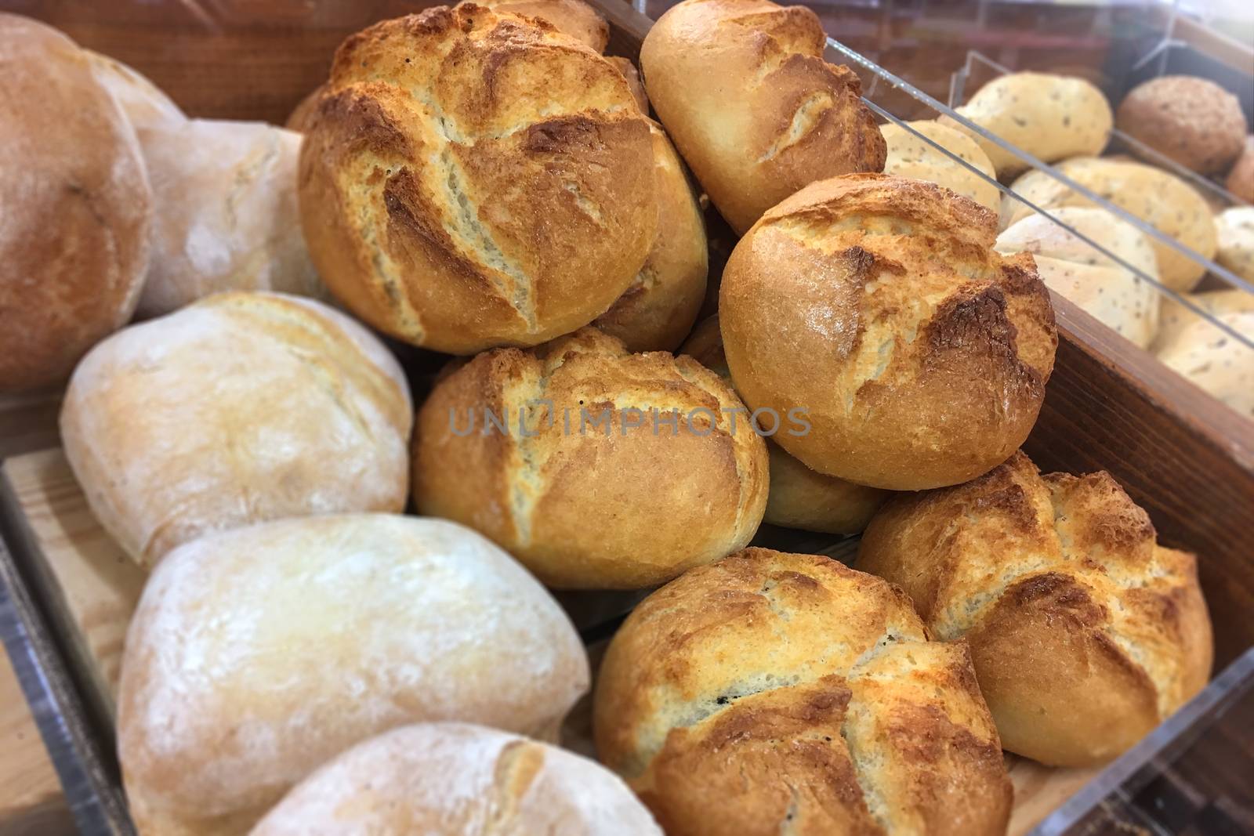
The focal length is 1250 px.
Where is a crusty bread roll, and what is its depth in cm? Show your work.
Position in the image: (1051, 606)
Edge pixels: (900, 495), (1182, 703)
Span in pixels = √((1182 − 900)² + (703 − 495)²) = 350 px
True span ≈ 9.3 cm
Depth = focal length × true span / span in pixels = 1250 × 9.3 / 350 = 33.2 cm
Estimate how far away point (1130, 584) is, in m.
0.333
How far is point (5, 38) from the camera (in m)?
0.322
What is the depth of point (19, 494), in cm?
33.7
